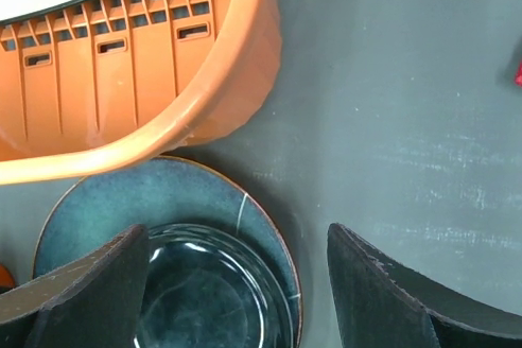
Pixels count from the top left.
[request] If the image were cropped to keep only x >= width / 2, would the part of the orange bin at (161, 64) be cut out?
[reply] yes
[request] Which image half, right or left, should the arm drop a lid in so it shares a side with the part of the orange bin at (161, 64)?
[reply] left
